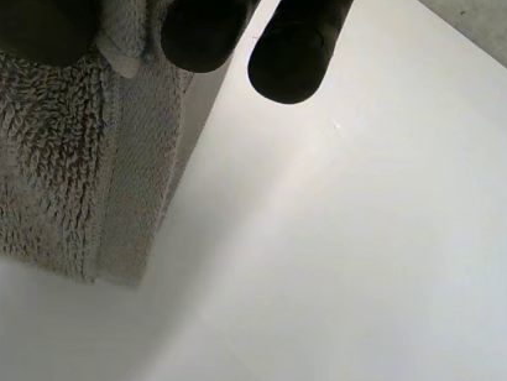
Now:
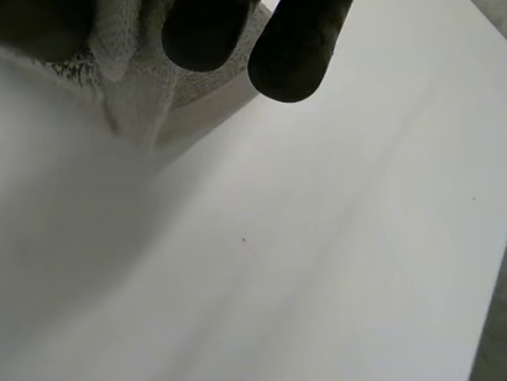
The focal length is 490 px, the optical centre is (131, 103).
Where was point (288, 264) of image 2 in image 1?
out of view
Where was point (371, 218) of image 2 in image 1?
out of view
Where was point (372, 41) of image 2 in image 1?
[454, 154]
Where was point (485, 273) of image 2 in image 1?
out of view
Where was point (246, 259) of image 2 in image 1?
out of view
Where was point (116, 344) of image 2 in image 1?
out of view
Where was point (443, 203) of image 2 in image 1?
out of view
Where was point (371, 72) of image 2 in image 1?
[468, 196]
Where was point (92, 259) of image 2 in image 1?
out of view
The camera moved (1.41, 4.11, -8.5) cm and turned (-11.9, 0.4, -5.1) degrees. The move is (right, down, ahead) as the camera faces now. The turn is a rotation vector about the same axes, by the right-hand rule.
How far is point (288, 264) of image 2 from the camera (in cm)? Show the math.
In image 1: out of view, so can't triangulate
Depth ~ 29.6 cm
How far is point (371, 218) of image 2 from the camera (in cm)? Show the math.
In image 1: out of view, so can't triangulate
Depth ~ 34.5 cm
